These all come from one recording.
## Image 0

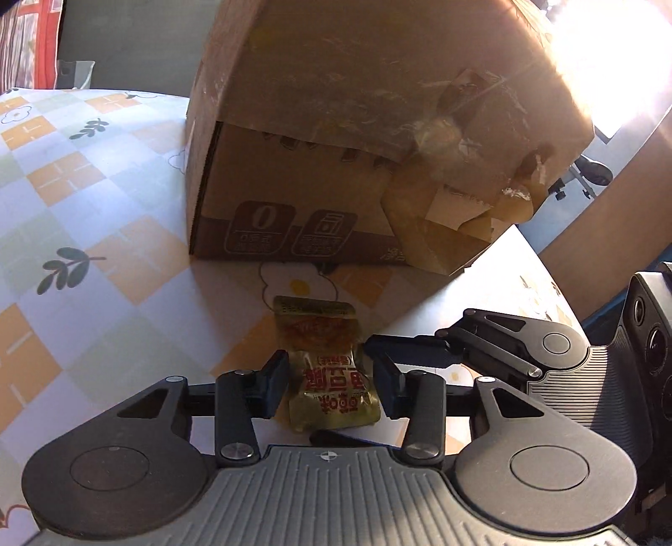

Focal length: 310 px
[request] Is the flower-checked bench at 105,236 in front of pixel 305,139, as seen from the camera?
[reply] No
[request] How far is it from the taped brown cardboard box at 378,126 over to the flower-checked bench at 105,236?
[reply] 17.4cm
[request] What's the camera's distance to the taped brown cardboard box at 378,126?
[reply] 14.0cm
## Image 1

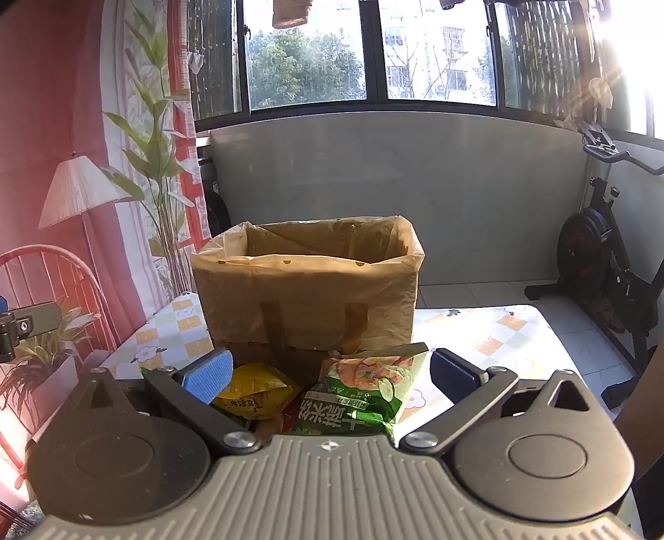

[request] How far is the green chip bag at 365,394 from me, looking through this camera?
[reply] 29.0cm
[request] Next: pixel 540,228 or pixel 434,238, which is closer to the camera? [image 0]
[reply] Pixel 434,238
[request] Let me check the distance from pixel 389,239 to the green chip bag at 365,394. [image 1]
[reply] 28.8cm
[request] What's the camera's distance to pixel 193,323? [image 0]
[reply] 16.0cm
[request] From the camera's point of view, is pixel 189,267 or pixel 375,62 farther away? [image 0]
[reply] Pixel 189,267
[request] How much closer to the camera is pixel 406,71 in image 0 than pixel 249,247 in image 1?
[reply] 44.3cm
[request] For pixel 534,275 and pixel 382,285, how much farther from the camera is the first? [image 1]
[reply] 131.9cm
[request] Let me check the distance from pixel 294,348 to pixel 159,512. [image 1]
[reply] 38.9cm
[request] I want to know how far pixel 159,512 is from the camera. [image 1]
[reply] 3.3cm
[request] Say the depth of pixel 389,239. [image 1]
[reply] 50.9cm
